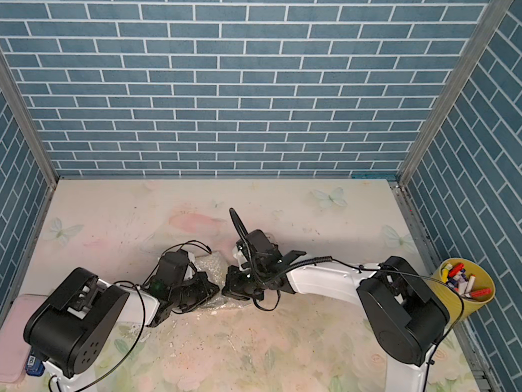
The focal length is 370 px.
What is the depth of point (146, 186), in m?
1.214
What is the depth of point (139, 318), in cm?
66.7
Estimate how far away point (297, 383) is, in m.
0.831
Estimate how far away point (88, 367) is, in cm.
51.2
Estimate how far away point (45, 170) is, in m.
1.213
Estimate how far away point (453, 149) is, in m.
1.023
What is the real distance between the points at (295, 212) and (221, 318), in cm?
42.0
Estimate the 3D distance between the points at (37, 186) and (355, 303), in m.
1.032
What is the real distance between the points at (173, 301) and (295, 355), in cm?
32.9
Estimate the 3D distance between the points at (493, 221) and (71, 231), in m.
1.112
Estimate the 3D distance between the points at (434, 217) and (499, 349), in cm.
39.3
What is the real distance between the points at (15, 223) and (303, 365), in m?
0.867
